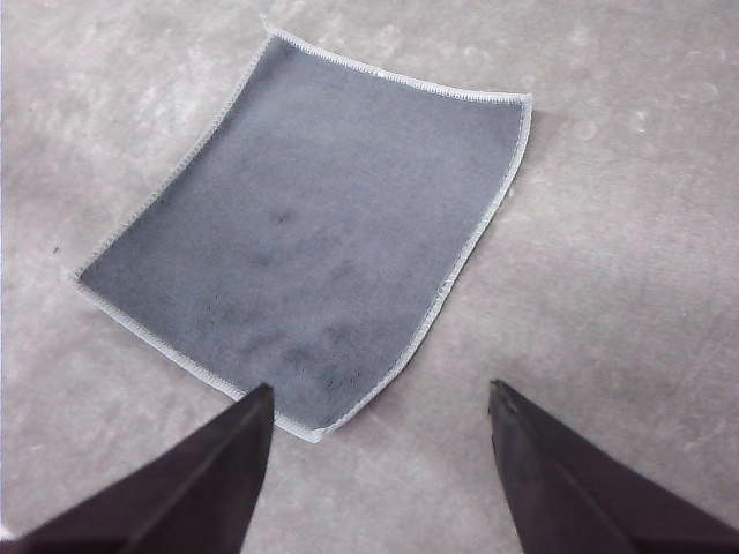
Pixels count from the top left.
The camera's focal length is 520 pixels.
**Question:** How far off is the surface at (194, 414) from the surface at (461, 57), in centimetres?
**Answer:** 29.9

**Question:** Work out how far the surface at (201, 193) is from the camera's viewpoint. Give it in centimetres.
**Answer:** 37.9

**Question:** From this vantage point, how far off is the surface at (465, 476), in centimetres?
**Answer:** 25.5

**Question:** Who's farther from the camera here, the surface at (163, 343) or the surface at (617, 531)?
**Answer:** surface at (163, 343)

